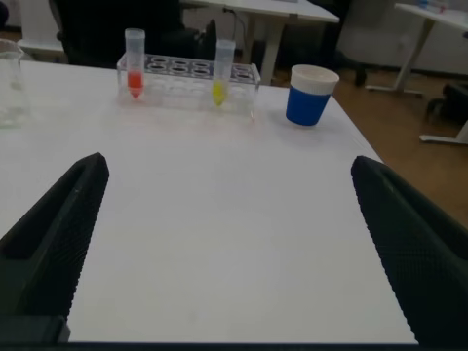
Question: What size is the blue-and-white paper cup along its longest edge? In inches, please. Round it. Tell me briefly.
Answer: It's 4 inches long.

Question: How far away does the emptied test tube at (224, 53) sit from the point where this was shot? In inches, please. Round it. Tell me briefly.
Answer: The camera is 20 inches from the emptied test tube at (224, 53).

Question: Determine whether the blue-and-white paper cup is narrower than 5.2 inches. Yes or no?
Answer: yes

